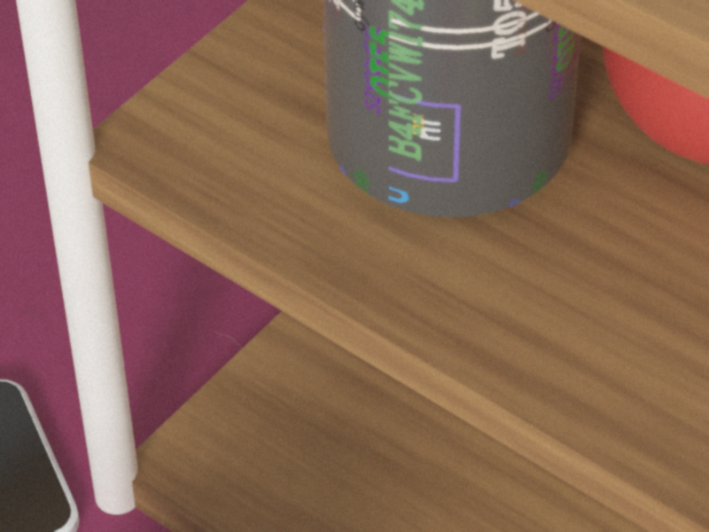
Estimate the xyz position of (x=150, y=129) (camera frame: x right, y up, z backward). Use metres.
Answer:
(-0.062, 0.042, -0.710)

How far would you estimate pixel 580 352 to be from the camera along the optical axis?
2.132 feet

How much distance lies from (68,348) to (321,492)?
12.6 cm

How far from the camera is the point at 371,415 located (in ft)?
2.759

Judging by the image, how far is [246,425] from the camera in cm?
83.9

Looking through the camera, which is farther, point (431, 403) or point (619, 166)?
point (431, 403)

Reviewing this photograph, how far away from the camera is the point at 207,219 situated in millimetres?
685

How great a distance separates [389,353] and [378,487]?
17.1 centimetres

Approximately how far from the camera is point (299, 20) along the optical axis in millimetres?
742

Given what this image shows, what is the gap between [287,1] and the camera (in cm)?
74.8

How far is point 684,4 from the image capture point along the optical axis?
50.4cm

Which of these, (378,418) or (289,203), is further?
(378,418)

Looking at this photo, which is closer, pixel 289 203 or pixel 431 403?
pixel 289 203

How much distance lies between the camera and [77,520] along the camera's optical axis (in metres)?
0.825

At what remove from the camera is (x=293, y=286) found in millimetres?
668

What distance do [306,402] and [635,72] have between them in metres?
0.232

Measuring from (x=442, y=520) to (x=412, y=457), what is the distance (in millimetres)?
29

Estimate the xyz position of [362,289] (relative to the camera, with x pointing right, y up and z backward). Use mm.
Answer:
(2, -7, -666)

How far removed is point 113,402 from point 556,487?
159 mm

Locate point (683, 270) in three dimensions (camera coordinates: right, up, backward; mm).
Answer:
(95, -1, -670)

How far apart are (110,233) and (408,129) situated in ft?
0.962
